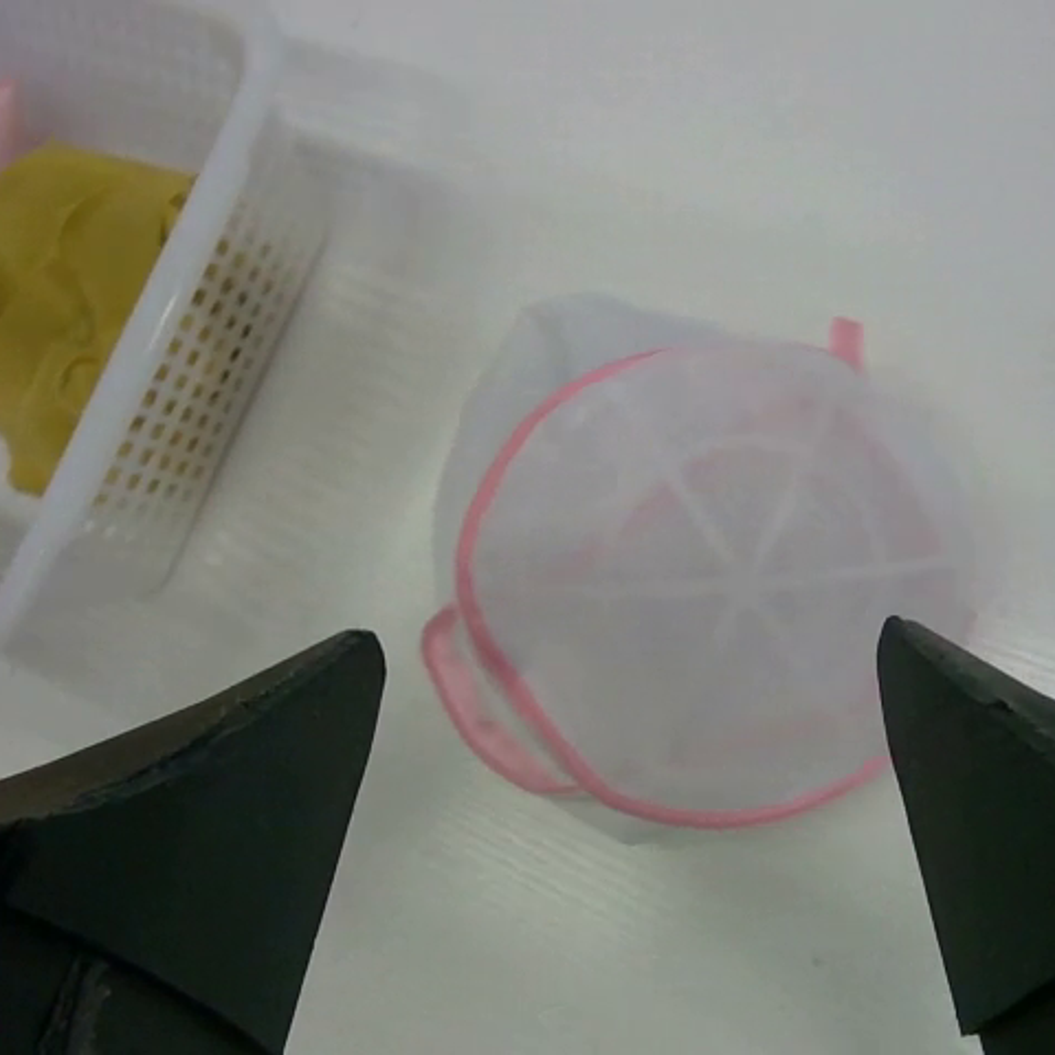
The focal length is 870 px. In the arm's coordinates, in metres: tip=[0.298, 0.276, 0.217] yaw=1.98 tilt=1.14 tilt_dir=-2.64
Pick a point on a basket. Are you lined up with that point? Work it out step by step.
Basket: pixel (141, 78)
Going straight down, the gripper lands at: (737, 707)
Gap right in the picture ~ -0.248 m
Gap up in the picture ~ 0.272 m
Picture right, in the arm's axes = (cos(yaw), sin(yaw)) = (cos(1.98), sin(1.98)) = (-0.398, 0.917)
Picture up, in the arm's axes = (-sin(yaw), cos(yaw)) = (-0.917, -0.398)
Move = gap right * picture right + gap up * picture up = -0.248 * (-0.398, 0.917) + 0.272 * (-0.917, -0.398) = (-0.151, -0.336) m
Target = tip + move = (0.298, 0.276) + (-0.151, -0.336) = (0.147, -0.060) m
Length of the move = sqrt((-0.151)**2 + (-0.336)**2) = 0.368 m
Lined up (within 0.02 m)? 0.368 >= 0.02, so no
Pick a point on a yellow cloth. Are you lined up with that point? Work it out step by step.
Yellow cloth: pixel (53, 240)
Going straight down, the gripper lands at: (737, 707)
Gap right in the picture ~ -0.275 m
Gap up in the picture ~ 0.193 m
Picture right, in the arm's axes = (cos(yaw), sin(yaw)) = (cos(1.98), sin(1.98)) = (-0.398, 0.917)
Picture up, in the arm's axes = (-sin(yaw), cos(yaw)) = (-0.917, -0.398)
Move = gap right * picture right + gap up * picture up = -0.275 * (-0.398, 0.917) + 0.193 * (-0.917, -0.398) = (-0.068, -0.329) m
Target = tip + move = (0.298, 0.276) + (-0.068, -0.329) = (0.230, -0.053) m
Length of the move = sqrt((-0.068)**2 + (-0.329)**2) = 0.336 m
Lined up (within 0.02 m)? 0.336 >= 0.02, so no
